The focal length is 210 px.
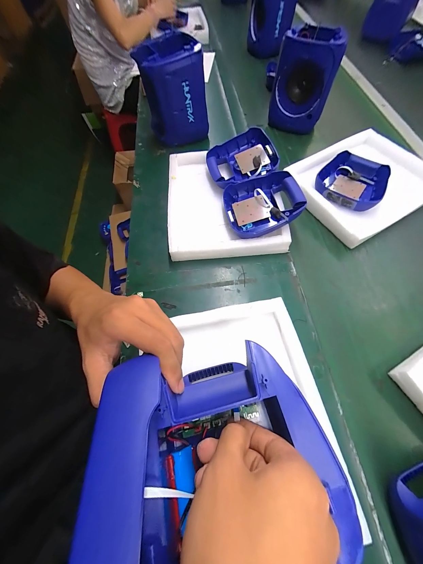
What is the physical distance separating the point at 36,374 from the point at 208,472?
213 millimetres

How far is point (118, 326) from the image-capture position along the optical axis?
0.640ft

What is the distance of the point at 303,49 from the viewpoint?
611 millimetres

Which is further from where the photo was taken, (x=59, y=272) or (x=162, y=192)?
(x=162, y=192)

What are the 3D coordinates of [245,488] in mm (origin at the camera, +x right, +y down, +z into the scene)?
(20, 119, 122)

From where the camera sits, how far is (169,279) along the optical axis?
501 millimetres

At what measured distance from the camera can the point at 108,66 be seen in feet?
3.855

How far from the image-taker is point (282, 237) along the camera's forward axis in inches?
19.27

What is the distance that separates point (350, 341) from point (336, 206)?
1.152 feet

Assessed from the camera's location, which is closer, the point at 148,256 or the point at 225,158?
the point at 148,256

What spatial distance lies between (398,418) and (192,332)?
410 millimetres

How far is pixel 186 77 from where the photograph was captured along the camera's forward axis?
575 millimetres

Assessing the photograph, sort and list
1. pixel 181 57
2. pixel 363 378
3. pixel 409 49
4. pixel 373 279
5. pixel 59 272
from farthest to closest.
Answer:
pixel 409 49
pixel 181 57
pixel 373 279
pixel 363 378
pixel 59 272

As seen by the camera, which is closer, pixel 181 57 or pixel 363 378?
pixel 363 378

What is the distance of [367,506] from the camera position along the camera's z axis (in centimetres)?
32.0

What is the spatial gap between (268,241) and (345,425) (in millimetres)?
375

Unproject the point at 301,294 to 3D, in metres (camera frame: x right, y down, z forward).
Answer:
(0.205, 0.027, 0.482)

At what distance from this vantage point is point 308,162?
2.068 ft

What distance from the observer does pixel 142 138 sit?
0.758 meters

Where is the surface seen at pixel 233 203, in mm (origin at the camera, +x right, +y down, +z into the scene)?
(57, -201, 547)

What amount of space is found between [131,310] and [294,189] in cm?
49.4

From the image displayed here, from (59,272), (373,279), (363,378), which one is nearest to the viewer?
(59,272)

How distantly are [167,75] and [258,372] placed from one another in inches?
29.83
